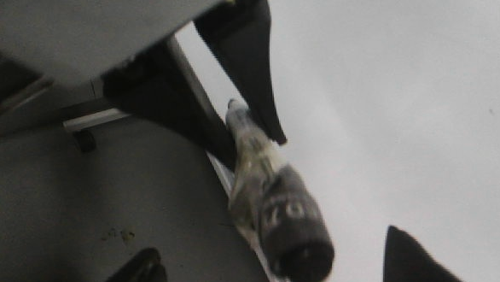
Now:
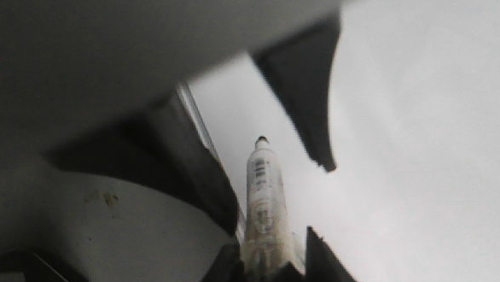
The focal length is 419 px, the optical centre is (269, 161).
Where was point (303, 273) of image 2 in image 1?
on the gripper
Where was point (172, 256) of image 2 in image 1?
out of view
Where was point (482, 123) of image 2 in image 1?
[470, 108]
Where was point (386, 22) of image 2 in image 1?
[372, 28]
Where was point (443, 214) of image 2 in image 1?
[444, 197]
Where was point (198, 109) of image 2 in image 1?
hidden
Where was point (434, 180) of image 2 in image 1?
[432, 167]
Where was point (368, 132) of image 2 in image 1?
[366, 131]
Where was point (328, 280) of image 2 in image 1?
on the gripper
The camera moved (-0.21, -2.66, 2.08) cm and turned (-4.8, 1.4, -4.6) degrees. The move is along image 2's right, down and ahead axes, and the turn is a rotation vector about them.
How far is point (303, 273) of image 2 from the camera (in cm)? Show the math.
Match in image 1: it moves with the camera, so can't triangulate
Depth ≈ 9.6 cm
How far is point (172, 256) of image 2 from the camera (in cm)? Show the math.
Match in image 1: out of view, so can't triangulate
Depth ≈ 107.4 cm
